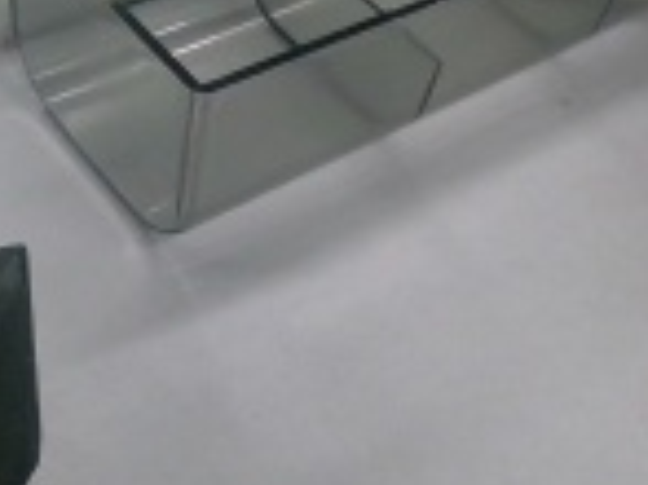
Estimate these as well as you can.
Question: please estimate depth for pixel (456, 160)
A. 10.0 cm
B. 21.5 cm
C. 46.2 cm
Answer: B

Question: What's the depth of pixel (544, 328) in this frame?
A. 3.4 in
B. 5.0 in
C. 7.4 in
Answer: C

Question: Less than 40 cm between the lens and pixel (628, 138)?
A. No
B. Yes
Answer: B

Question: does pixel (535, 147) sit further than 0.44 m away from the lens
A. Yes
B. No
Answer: B

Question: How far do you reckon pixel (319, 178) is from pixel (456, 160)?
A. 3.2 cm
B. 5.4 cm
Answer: A

